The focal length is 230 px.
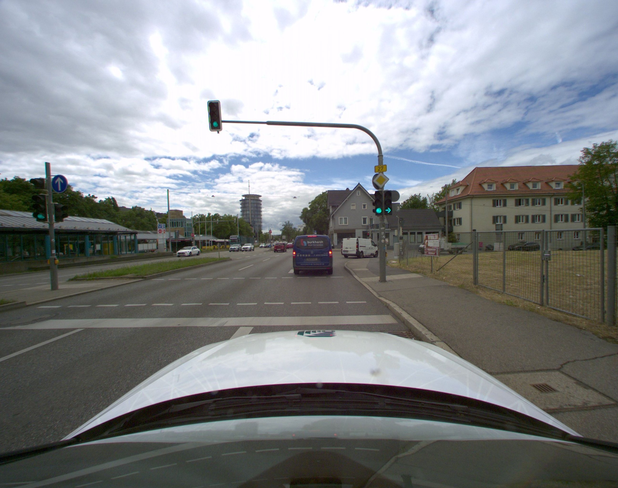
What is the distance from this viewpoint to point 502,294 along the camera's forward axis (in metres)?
5.72

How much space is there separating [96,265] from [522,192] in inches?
2322

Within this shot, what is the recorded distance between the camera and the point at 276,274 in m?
11.0

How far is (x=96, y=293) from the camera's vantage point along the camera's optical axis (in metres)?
7.27

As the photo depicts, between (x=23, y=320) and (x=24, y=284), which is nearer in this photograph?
(x=23, y=320)

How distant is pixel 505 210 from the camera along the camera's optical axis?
39.5 metres

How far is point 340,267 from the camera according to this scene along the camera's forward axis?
1385 cm

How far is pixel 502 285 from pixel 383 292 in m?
3.23

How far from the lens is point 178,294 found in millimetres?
6975

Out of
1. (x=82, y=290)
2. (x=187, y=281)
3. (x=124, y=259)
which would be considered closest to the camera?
(x=82, y=290)

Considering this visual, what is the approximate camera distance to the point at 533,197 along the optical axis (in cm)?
3944

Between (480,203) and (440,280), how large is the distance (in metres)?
40.6

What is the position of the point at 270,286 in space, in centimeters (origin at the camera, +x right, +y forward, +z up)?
(-151, 808, -152)

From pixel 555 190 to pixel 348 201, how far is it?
3475cm

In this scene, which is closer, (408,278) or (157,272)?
(408,278)

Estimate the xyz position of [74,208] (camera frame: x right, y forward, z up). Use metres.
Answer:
(-52.47, 50.86, 7.31)

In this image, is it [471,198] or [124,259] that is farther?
[471,198]

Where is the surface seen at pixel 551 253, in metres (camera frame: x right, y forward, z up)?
(4.63, 4.50, -0.22)

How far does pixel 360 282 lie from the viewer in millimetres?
8609

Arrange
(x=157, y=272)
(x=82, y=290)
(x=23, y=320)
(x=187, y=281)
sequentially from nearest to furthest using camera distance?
(x=23, y=320) < (x=82, y=290) < (x=187, y=281) < (x=157, y=272)

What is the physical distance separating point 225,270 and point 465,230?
140 ft

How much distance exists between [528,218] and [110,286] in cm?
5414

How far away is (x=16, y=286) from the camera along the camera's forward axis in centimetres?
921
